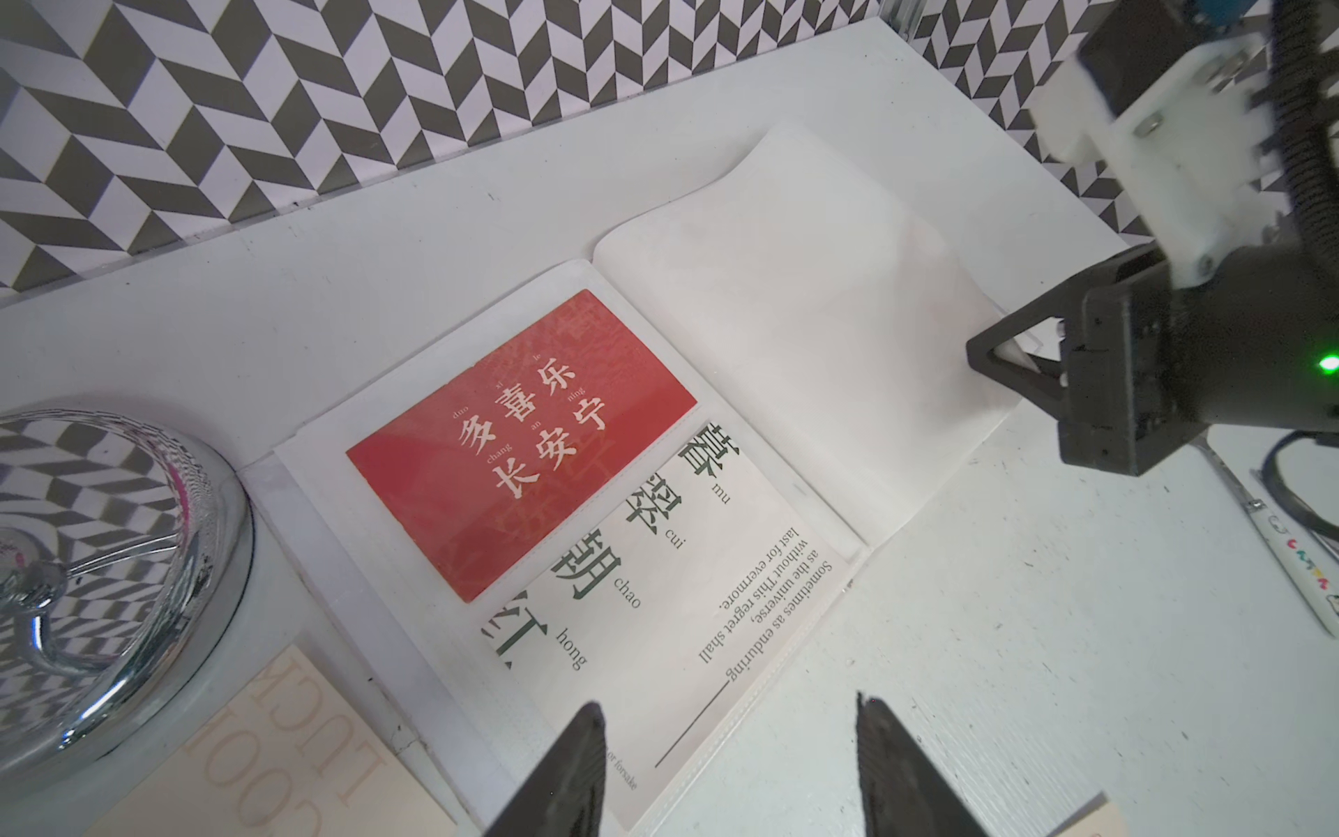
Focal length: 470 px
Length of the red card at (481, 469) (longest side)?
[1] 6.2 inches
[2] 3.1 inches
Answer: 1
